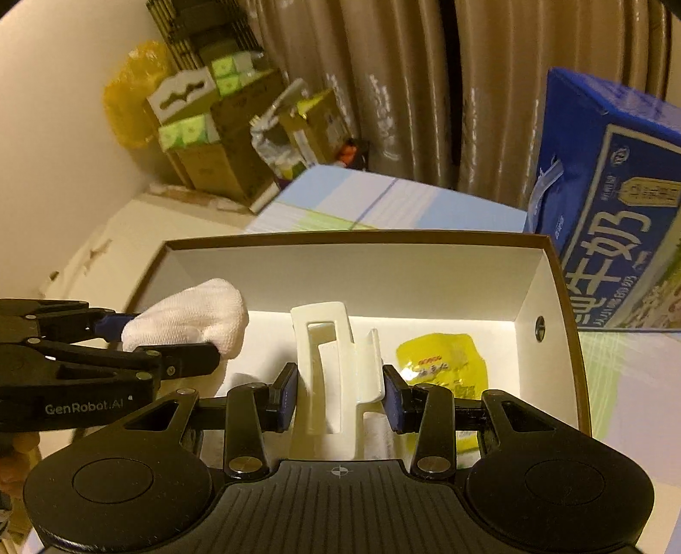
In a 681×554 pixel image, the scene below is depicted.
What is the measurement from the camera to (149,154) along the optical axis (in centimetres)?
131.4

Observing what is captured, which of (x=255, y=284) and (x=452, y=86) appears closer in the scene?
(x=255, y=284)

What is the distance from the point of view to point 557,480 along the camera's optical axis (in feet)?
0.14

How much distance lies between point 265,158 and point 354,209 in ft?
2.13

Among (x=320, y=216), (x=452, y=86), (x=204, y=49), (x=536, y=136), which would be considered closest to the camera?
(x=320, y=216)

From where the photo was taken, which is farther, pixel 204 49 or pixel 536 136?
pixel 204 49

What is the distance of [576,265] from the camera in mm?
199

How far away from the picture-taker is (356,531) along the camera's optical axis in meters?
0.04

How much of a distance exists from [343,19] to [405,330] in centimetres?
140.0

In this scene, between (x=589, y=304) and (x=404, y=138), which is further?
(x=404, y=138)

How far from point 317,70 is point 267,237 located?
1.47 metres

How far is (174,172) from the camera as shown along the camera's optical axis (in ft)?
4.26

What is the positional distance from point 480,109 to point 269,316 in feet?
3.85

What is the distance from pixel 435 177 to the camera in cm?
142.0

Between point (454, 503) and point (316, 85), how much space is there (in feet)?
5.63

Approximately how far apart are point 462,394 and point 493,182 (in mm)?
1308

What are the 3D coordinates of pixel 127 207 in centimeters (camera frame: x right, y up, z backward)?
(-103.2, 35.1, -129.1)

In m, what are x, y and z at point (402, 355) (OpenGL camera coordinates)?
(0.053, -0.067, -0.265)

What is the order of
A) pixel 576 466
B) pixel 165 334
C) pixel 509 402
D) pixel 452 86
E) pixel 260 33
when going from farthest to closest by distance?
pixel 260 33, pixel 452 86, pixel 165 334, pixel 509 402, pixel 576 466

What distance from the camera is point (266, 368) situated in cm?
30.9

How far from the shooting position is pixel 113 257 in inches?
41.12

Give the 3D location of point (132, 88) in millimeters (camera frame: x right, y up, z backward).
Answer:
(-839, 782, -934)

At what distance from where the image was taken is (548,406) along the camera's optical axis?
0.578 ft
